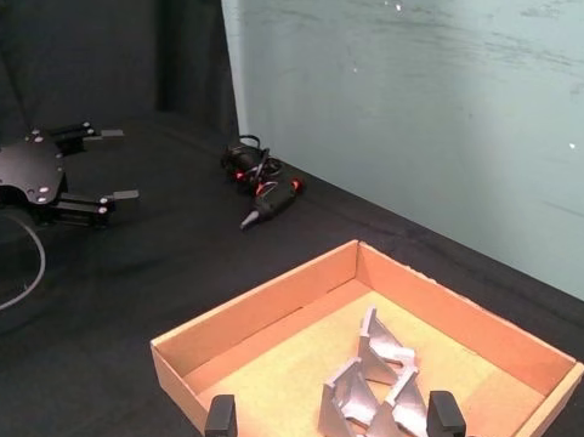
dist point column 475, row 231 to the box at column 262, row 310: 53.4 cm
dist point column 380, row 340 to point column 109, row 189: 39.9 cm
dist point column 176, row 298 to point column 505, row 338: 26.4 cm
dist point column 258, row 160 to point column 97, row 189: 20.1 cm
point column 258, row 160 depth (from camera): 58.0 cm
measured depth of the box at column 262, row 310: 37.0 cm
